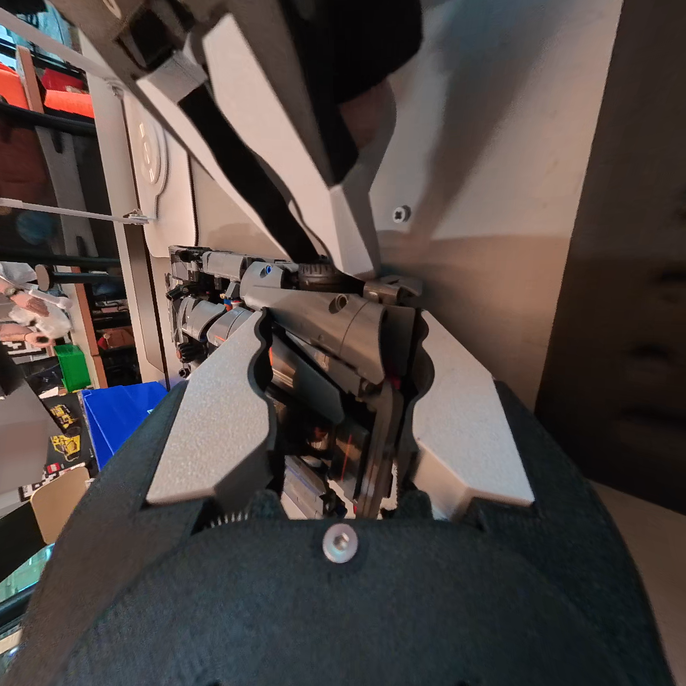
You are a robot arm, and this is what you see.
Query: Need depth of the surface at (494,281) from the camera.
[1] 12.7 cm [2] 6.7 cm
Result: 1
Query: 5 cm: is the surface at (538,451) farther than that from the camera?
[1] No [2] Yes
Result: 2
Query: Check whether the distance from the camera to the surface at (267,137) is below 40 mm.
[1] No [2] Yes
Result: 1
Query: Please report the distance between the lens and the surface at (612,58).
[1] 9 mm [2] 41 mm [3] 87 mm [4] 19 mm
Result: 3
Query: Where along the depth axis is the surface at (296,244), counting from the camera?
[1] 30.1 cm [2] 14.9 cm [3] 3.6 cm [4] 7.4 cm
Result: 2
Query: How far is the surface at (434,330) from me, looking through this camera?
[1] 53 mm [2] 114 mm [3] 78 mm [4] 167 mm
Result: 2
